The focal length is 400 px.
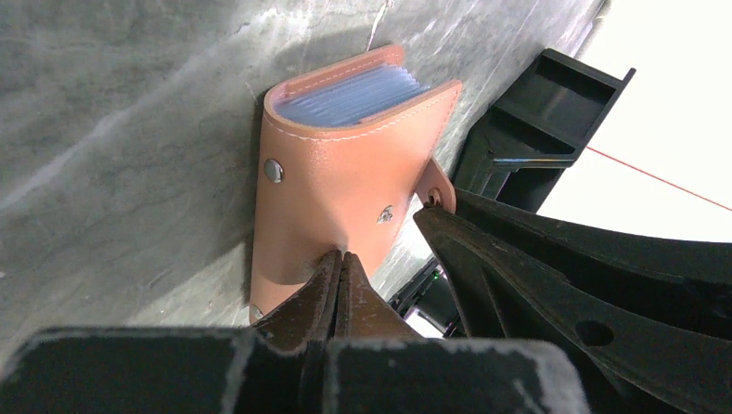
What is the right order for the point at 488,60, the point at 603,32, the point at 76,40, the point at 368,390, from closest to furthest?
the point at 368,390, the point at 76,40, the point at 488,60, the point at 603,32

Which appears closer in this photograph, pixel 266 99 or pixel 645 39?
pixel 266 99

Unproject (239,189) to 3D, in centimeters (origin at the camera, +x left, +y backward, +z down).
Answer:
(3.8, -12.1, -0.5)

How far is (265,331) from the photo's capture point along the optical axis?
0.076 meters

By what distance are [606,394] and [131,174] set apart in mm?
138

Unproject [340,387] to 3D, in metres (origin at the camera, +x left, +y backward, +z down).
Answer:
(0.002, -0.031, 0.014)

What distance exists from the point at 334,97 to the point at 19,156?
2.95 inches

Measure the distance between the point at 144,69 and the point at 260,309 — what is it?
11.1 centimetres

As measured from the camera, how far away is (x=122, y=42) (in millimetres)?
70

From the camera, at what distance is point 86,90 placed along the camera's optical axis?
0.227 feet

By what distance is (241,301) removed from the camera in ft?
0.540

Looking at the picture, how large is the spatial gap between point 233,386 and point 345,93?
10.1 cm

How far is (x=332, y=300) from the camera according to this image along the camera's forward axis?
9.7cm

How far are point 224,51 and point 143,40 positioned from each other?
1.9cm

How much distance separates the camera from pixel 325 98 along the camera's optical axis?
4.53 inches

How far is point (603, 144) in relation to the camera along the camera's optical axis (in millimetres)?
518

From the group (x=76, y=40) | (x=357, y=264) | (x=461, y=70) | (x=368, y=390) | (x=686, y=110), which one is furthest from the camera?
(x=686, y=110)

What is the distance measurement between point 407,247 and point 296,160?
11.38 inches

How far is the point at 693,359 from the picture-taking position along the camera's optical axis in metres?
0.094

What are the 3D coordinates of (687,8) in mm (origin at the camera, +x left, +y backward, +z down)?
(-390, -491, -241)

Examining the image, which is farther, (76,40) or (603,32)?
(603,32)

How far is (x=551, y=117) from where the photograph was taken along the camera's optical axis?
334mm

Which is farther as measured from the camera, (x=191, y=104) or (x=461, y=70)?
(x=461, y=70)
